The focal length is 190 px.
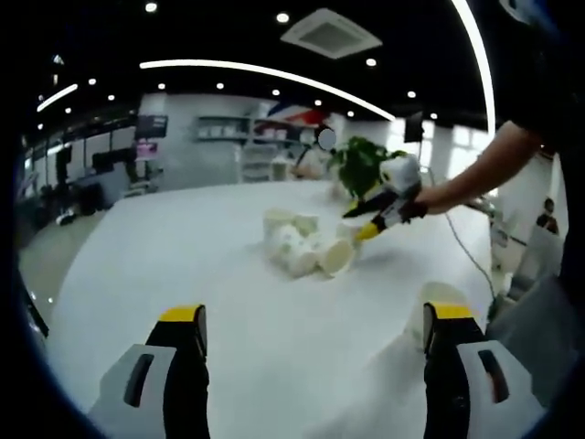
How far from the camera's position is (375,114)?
524.7cm

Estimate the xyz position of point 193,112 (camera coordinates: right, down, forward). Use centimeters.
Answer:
(-285.9, -269.0, 355.3)

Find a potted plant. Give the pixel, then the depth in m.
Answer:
[361,168], 0.711 m

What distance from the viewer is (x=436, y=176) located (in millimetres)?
4282

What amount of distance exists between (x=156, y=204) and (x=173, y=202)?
8.0 cm

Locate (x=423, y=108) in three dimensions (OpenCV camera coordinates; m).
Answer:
(3.049, -3.079, 3.897)

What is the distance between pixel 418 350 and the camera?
0.620ft

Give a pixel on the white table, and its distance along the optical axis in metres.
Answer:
(164, 256), 0.327 metres

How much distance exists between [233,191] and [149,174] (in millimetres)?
2334

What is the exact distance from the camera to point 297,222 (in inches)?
15.89

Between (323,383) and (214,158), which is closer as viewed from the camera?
(323,383)

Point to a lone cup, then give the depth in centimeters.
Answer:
[441,293], 19.6 centimeters

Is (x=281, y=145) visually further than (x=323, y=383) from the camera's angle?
Yes

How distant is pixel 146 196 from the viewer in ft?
2.365

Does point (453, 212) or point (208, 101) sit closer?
point (453, 212)

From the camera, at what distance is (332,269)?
353mm

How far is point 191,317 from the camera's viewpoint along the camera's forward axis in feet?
0.262

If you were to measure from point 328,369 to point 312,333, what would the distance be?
0.059 metres

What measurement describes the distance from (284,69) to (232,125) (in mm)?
1933

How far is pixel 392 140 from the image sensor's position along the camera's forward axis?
16.585ft
